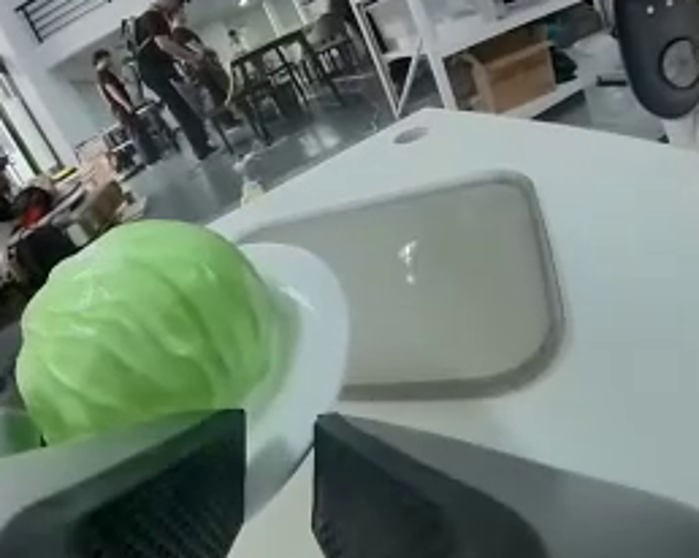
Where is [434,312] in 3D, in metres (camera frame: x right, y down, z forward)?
(0.060, 0.024, 0.293)

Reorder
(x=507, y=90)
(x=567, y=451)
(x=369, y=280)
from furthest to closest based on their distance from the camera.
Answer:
(x=507, y=90)
(x=369, y=280)
(x=567, y=451)

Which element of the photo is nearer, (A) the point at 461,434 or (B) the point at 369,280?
(A) the point at 461,434

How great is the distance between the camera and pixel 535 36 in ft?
5.913

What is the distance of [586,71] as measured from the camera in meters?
1.919

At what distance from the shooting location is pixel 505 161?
16.75 inches

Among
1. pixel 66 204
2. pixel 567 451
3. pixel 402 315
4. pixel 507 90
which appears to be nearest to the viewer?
pixel 567 451

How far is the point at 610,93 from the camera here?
6.108 feet

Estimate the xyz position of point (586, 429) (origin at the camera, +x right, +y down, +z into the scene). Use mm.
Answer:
(118, 77, 194)

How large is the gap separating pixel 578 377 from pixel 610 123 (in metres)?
1.982

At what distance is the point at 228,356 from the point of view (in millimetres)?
123

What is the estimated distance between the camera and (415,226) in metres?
0.388

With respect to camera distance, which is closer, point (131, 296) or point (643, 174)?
point (131, 296)

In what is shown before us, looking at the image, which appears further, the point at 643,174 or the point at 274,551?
the point at 643,174

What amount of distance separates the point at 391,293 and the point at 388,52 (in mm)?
2099

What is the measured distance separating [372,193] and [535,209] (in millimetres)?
205

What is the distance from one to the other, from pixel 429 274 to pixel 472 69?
2.017 metres

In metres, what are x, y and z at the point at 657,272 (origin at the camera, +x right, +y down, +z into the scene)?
(0.200, 0.002, 0.243)

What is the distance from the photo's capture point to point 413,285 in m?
0.325

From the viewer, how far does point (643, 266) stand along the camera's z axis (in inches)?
9.88

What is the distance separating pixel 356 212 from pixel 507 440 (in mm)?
302

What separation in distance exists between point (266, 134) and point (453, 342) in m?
3.009

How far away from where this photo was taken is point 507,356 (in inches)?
9.40
